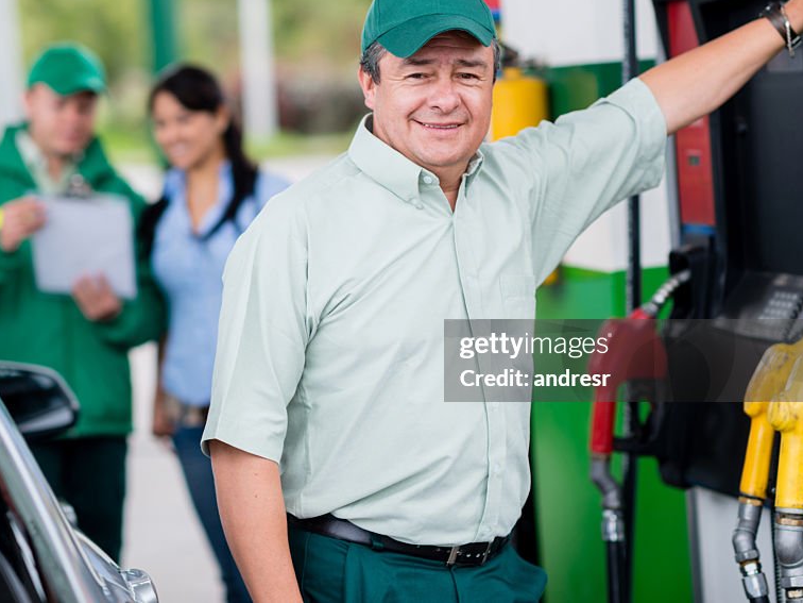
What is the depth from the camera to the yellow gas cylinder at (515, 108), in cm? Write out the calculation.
Edges: (512, 67), (512, 136)
Real size across the view ≈ 18.8 cm
Size in the image = 136 - 67 = 69 px
Focal length ≈ 1300 px
Distance = focal length * real size / size in the image = 1300 * 18.8 / 69 = 354.2 cm
